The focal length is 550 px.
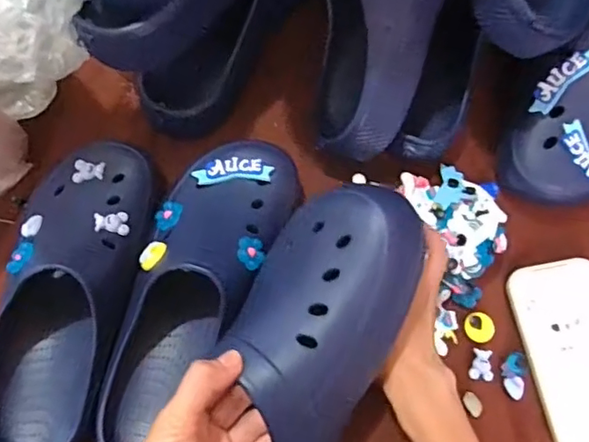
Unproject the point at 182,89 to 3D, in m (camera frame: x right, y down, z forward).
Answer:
(-0.099, -0.117, 0.490)

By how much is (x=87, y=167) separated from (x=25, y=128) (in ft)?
0.38

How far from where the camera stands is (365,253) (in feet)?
1.15

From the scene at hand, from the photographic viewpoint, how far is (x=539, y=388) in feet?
1.52

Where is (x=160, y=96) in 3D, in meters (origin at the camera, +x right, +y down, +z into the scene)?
(-0.119, -0.110, 0.489)

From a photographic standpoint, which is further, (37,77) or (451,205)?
(451,205)

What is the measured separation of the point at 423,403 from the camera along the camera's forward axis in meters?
0.39

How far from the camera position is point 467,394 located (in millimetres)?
459

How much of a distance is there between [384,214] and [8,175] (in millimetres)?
354

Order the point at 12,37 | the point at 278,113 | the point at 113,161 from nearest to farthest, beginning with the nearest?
the point at 12,37, the point at 113,161, the point at 278,113

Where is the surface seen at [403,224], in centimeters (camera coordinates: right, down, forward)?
(7.2, 0.3, 36.2)

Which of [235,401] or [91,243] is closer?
[235,401]

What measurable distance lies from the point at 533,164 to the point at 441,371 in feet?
0.66

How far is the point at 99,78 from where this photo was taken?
533 mm

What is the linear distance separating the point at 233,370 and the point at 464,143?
338 mm

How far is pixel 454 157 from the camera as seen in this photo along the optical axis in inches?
21.23

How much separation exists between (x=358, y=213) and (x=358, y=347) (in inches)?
3.37

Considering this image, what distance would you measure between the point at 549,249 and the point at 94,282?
1.287ft

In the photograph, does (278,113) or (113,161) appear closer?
(113,161)

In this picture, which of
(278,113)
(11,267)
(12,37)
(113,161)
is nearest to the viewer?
(12,37)

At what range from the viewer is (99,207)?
1.429 ft

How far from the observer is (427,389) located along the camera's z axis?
0.39m

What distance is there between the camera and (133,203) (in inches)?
17.76
